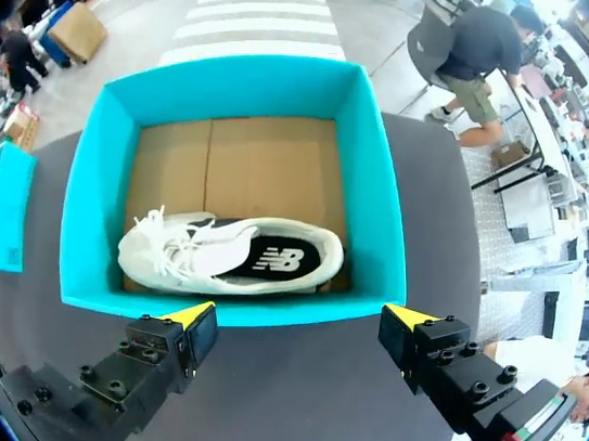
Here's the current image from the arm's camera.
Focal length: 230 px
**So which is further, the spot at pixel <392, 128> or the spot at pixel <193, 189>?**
The spot at pixel <392, 128>

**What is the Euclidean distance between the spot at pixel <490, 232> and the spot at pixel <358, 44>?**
189.9 cm

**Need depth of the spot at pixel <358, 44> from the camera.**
150.6 cm

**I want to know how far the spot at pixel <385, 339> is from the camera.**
9.5 cm

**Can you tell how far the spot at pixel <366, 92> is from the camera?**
24.0 cm

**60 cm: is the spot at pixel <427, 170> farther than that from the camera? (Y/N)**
N

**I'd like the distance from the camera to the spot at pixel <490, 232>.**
126.9 cm

